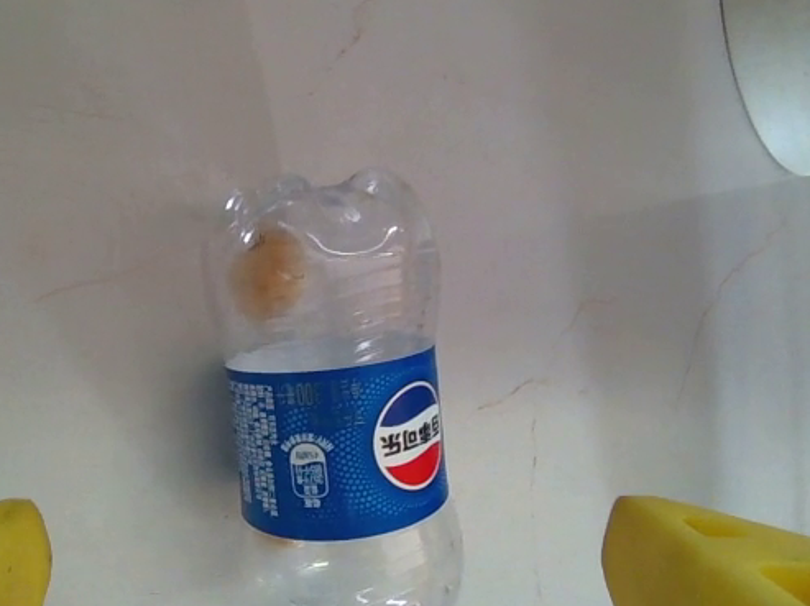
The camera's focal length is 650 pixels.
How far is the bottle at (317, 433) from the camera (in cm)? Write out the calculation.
Real size: about 5.2 cm
Edge pixels: (237, 440), (440, 423)
Apparent size = sqrt((440 - 237)^2 + (440 - 423)^2) = 204 px
Depth = focal length * real size / apparent size = 650 * 5.2 / 204 = 16.6 cm
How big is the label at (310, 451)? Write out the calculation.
Real size: about 5.2 cm
Edge pixels: (239, 459), (441, 439)
Apparent size = sqrt((441 - 239)^2 + (459 - 439)^2) = 203 px
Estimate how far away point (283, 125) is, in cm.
20.8
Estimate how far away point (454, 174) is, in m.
0.25
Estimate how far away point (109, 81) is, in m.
0.18
